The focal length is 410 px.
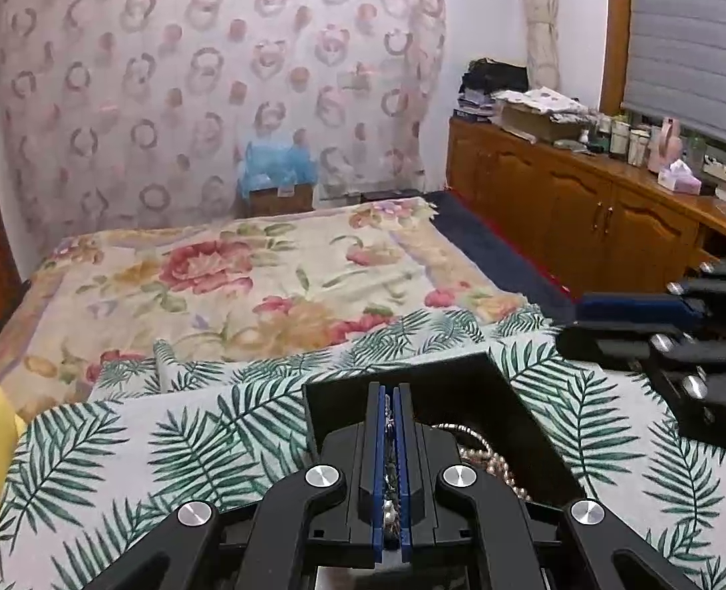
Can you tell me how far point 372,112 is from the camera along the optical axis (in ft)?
6.435

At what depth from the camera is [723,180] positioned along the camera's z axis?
1.088 metres

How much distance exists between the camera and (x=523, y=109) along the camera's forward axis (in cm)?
154.9

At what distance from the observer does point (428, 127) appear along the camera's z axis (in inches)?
83.72

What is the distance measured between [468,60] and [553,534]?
2.406 metres

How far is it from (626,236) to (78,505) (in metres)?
1.566

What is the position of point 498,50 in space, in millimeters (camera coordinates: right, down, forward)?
(761, -1415, 1964)

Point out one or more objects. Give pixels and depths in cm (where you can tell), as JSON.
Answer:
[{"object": "floral bedspread", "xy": [257, 280], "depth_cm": 101.7}, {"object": "wooden cabinet", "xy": [589, 214], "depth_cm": 137.8}, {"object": "silvery crystal chain", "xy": [388, 427]}]

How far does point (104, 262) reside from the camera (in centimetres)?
103.3

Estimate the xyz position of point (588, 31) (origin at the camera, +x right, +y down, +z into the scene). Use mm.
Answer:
(1104, -1327, 1505)

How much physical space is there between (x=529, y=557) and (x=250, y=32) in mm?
2068

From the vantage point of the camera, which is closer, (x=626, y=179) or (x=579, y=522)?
(x=579, y=522)

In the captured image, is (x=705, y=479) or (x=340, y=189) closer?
(x=705, y=479)

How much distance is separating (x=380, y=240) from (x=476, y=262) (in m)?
0.293

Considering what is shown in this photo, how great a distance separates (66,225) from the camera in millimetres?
1668

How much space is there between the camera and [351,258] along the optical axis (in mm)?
1132

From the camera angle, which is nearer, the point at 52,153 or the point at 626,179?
the point at 626,179

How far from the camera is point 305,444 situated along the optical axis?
10.75 inches
